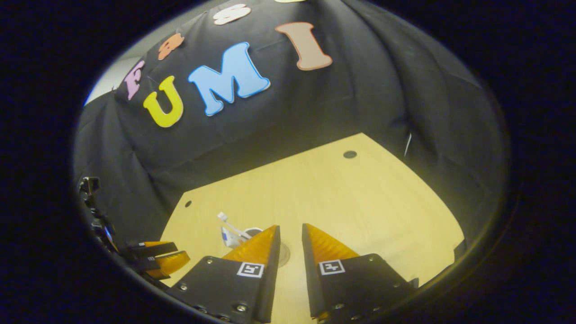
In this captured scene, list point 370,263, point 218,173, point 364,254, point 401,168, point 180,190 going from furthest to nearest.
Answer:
point 180,190 → point 218,173 → point 401,168 → point 364,254 → point 370,263

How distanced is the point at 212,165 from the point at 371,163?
0.758 m

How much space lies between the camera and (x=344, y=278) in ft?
0.182

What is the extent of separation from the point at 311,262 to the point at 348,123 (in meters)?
0.661

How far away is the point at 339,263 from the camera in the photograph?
0.070 metres

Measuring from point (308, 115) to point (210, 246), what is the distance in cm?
67.1

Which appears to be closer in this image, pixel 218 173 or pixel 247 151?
pixel 247 151

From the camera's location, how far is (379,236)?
23.8 cm

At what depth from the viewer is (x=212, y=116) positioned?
571 millimetres

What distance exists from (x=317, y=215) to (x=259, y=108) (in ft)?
1.664

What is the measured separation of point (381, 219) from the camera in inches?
10.55

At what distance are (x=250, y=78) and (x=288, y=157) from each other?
440 millimetres

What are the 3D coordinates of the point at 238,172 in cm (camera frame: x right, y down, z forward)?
(-24.9, -2.1, 77.8)

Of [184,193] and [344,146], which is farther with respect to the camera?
[184,193]

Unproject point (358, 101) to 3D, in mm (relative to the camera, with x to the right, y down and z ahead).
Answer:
(322, -370, 513)

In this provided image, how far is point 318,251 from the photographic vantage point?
9.2 centimetres

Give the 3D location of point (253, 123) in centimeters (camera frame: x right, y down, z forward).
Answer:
(-13.3, -25.7, 59.7)

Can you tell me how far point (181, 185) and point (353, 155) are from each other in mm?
1073

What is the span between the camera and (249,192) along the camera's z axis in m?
0.558

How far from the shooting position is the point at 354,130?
60.8 centimetres

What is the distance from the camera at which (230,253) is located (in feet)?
0.295

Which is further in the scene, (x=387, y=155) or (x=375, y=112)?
(x=375, y=112)

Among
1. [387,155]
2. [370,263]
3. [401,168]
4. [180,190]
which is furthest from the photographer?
[180,190]
